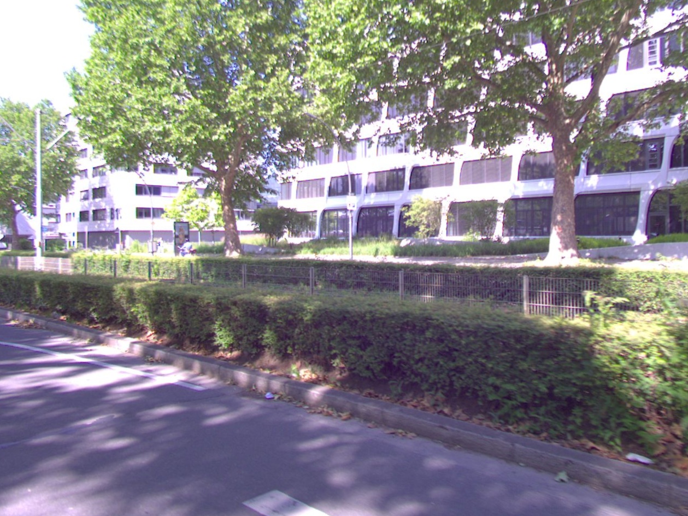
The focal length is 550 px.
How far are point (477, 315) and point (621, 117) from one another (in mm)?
16029

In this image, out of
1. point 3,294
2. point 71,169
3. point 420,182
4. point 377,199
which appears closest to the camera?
point 3,294

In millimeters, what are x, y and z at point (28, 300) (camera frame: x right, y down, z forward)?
(-6845, 876, 12611)

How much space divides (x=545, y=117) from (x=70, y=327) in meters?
24.5

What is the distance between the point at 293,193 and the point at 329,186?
5.93m

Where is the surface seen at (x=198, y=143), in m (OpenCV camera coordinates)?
(-9.51, -7.40, 36.71)

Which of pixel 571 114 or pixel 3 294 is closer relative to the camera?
pixel 3 294

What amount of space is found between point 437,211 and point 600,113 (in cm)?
1618

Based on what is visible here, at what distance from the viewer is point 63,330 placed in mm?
10023

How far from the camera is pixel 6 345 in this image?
864cm

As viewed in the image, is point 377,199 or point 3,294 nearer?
point 3,294

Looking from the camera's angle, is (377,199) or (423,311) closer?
(423,311)

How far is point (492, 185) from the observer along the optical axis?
4506 centimetres

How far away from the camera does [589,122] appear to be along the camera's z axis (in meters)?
23.5

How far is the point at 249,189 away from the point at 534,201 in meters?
22.4

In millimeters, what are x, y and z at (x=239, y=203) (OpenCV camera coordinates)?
(-7591, -3911, 40701)

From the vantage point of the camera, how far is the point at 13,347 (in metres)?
8.47

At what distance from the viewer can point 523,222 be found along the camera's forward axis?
43196mm

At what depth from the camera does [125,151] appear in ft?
120

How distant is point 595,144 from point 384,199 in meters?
34.2

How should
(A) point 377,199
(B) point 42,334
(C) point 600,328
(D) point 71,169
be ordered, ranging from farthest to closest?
1. (D) point 71,169
2. (A) point 377,199
3. (B) point 42,334
4. (C) point 600,328

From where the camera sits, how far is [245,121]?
41080 millimetres

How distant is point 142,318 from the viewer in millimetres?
8790
